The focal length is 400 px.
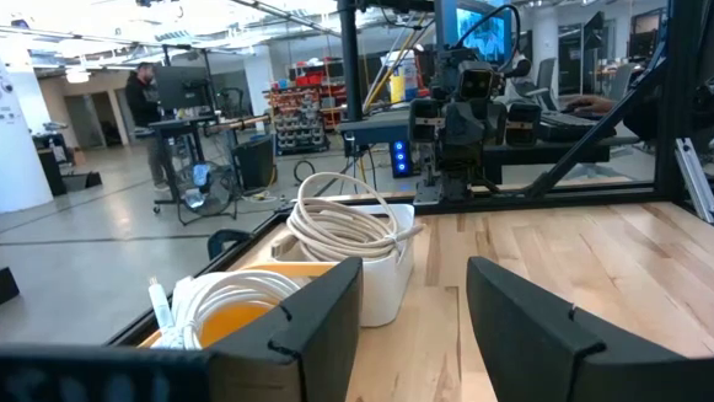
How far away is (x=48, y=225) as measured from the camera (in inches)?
137.14

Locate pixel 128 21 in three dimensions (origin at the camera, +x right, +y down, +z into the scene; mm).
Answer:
(-2388, -1875, 4204)

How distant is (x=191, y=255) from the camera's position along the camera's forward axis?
2.502 meters

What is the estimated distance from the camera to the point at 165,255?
2.564 metres

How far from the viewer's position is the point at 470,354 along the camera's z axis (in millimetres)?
323

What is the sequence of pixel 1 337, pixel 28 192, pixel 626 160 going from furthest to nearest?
pixel 28 192 > pixel 1 337 > pixel 626 160

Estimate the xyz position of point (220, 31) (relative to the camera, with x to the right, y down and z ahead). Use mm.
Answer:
(-1443, -1797, 4250)

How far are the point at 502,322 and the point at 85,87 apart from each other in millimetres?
5630

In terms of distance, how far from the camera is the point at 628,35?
3212 millimetres

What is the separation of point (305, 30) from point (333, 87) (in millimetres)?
699

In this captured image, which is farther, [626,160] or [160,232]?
[160,232]

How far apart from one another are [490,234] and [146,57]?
4959mm

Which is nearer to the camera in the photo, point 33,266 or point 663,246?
point 663,246

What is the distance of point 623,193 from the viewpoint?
1.934 feet

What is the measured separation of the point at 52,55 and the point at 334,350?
5.677 m

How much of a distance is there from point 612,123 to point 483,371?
1.547 ft

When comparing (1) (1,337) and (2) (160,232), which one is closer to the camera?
(1) (1,337)

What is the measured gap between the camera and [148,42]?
4295mm

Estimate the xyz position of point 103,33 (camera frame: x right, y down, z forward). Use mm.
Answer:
(-2652, -1752, 4222)

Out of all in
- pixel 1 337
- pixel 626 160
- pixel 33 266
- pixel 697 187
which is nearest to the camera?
pixel 697 187

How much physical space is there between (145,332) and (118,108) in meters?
5.079

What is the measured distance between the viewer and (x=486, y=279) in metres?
0.089

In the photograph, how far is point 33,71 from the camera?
14.424 ft
